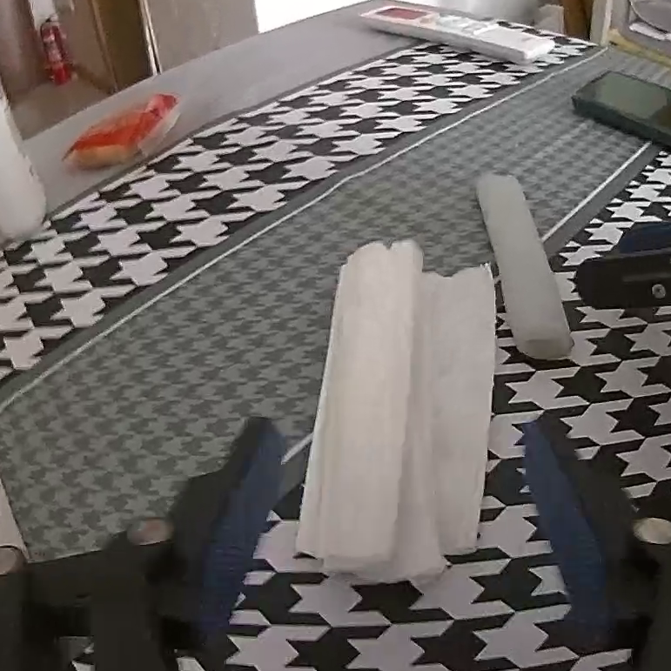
<question>At what distance from the camera does the white cloth seen at (399, 452) appear? Round it.</question>
<answer>15 centimetres</answer>
<question>At what distance from the camera does the white foam roll seen at (534, 307) appear? Round it.</question>
<answer>20 centimetres</answer>
<question>gripper aperture needed for the white cloth seen at (399, 452)? Round it.</question>
<answer>5 centimetres</answer>
<question>What's the spatial distance between the white foam roll seen at (534, 307) and the white cloth seen at (399, 452)? Round it.</question>
<answer>8 centimetres</answer>
